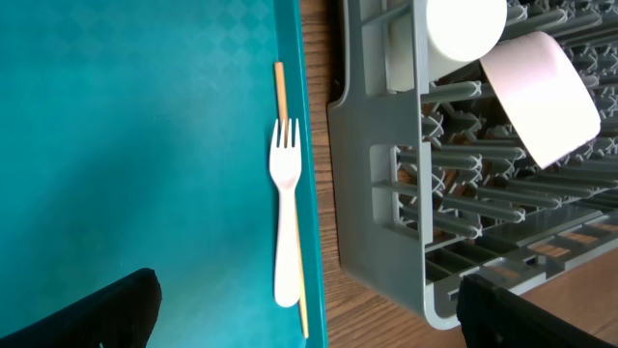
### The white fork located at (286, 160) sits on which side of the fingers, left or right?
left

### left/right distance from the fingertips to the thin wooden stick located at (280, 75)
(in m) Just the number. Use signs: + is right.
-0.023

### What's the depth of the white fork located at (286, 160) in this frame in m? Just the number.
0.249

